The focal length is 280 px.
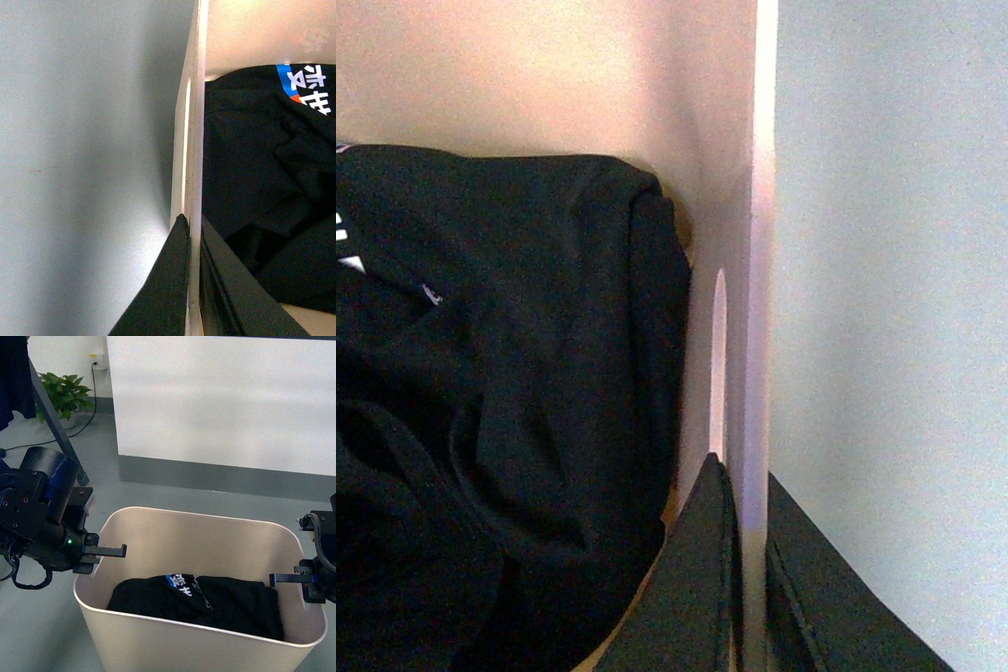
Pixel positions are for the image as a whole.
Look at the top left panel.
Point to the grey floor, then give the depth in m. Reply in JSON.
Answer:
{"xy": [42, 176], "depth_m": 0.351}

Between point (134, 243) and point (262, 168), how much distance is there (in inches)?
7.01

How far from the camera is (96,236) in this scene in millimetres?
347

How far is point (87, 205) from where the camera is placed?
35.0 centimetres

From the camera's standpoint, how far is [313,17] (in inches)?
8.14

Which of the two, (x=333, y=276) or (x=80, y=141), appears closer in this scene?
(x=333, y=276)

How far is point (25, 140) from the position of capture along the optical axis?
13.97 inches

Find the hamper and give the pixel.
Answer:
(195,105)

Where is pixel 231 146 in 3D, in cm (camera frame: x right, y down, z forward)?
(6.4, -2.2, 28.6)

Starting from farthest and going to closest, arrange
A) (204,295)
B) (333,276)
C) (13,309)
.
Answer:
(13,309)
(333,276)
(204,295)

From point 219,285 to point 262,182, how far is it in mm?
229

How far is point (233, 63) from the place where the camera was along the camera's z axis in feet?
0.877

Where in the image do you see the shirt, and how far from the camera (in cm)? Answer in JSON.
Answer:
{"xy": [273, 176], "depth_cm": 28.4}

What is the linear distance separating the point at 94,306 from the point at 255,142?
272mm

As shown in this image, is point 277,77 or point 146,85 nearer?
point 277,77

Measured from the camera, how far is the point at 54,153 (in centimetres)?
35.5

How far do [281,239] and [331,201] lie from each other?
6.1 cm

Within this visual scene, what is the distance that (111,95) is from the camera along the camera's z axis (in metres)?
0.364

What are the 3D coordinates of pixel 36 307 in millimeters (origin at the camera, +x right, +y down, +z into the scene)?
(-163, 172, 336)

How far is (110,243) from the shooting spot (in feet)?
1.139
